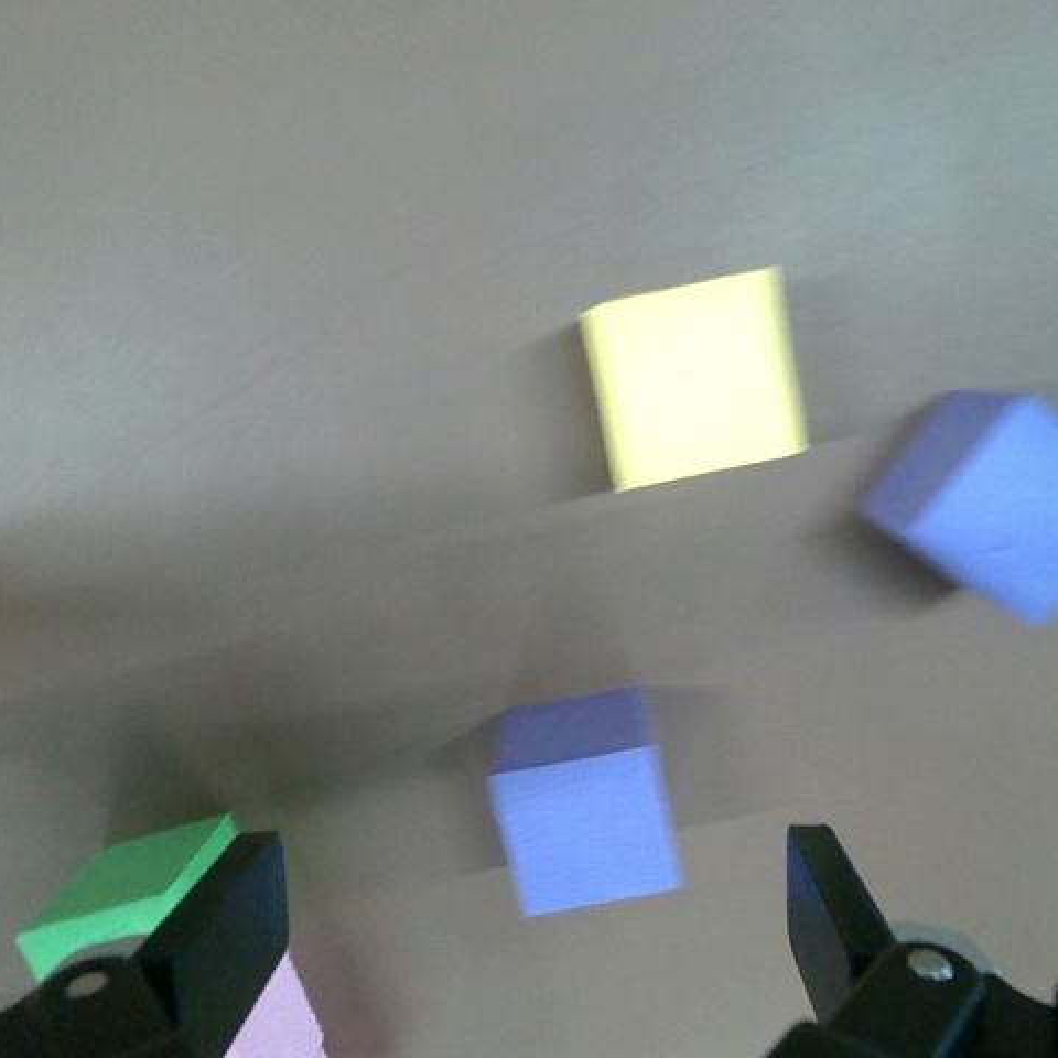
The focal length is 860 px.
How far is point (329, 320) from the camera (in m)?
0.336
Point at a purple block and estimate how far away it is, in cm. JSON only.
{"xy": [585, 827], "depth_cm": 31.8}
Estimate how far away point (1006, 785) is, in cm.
38.1
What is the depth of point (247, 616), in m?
0.358
